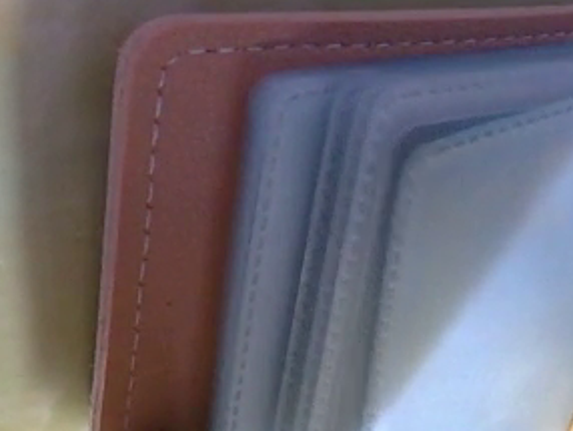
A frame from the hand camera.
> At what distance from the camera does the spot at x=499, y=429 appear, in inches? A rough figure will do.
Roughly 5 inches from the viewpoint.
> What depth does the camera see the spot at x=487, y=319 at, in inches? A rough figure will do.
About 4 inches.
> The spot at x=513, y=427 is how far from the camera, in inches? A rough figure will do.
That's 5 inches.
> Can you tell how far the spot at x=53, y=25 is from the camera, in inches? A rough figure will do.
Estimated at 3 inches.
